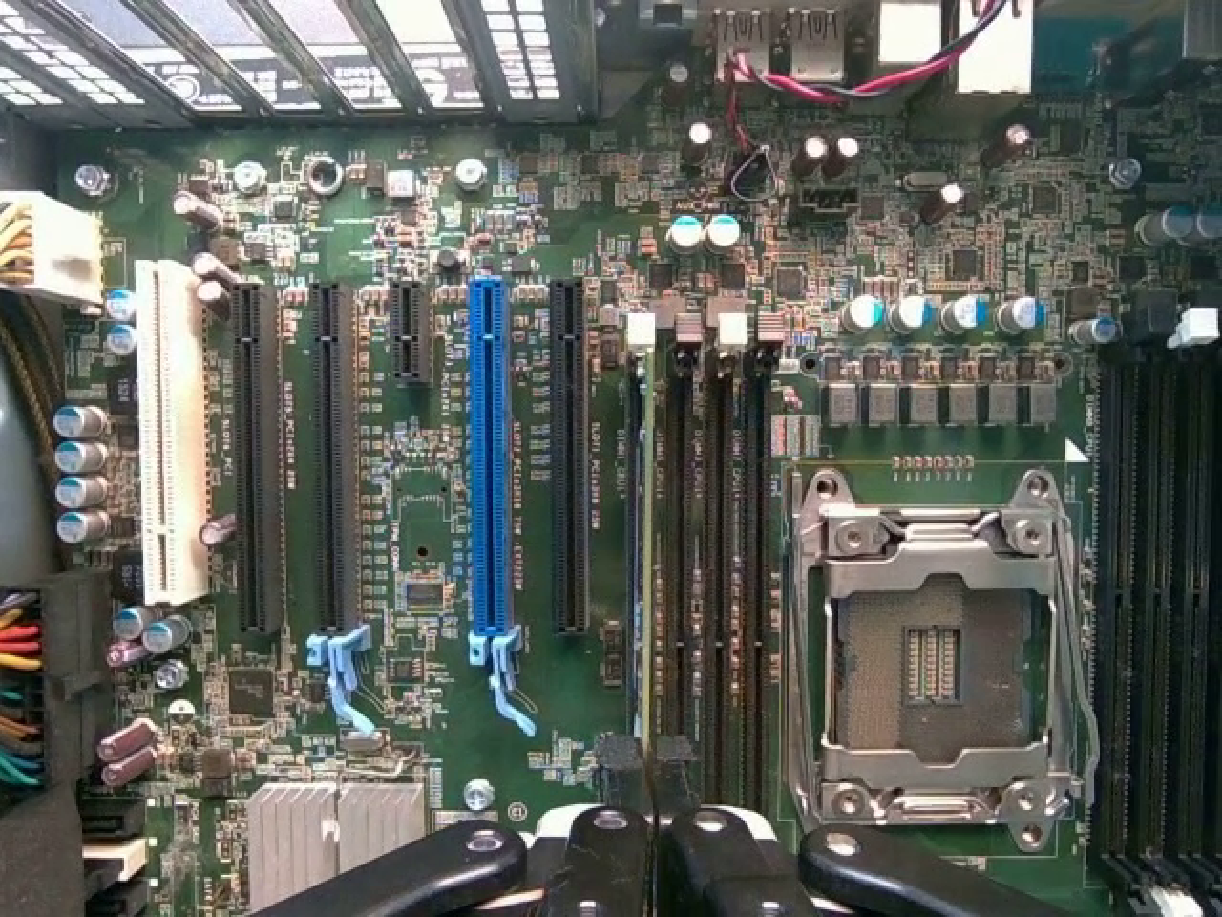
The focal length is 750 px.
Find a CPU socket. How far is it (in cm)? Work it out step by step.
Location: (936, 652)
Opposite edges: (933, 823), (936, 508)
Size in the image = sqrt((936 - 933)^2 + (823 - 508)^2) = 315 px
Actual size ≈ 8.4 cm
Depth = focal length * actual size / size in the image = 750 * 8.4 / 315 = 20.0 cm
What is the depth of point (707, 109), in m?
0.196
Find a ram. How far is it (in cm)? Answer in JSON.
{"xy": [634, 554], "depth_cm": 19.9}
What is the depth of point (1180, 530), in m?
0.199
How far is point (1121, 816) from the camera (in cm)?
20.0
